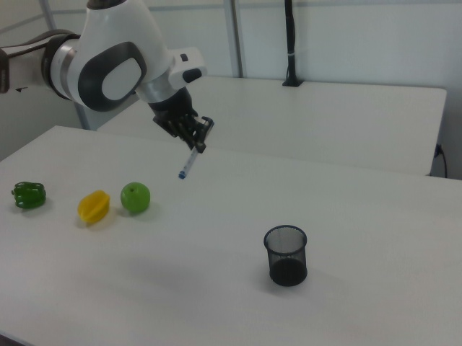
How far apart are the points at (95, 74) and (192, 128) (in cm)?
26.7
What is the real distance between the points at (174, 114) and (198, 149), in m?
0.129
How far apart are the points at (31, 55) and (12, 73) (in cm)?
4.2
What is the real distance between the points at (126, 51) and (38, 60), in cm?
14.5
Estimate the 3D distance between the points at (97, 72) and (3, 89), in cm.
14.9
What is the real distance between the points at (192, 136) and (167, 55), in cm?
18.8
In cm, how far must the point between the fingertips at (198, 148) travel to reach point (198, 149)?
2.2
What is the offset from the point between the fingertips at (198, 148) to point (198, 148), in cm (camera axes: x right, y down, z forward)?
0.3, 0.3, -2.3
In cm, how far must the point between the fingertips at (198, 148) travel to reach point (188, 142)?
2.7
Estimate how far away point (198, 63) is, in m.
0.729
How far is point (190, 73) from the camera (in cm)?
73.2
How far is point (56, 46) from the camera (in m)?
0.657
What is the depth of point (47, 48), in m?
0.663
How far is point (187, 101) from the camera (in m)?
0.785
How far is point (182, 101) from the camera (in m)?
0.774
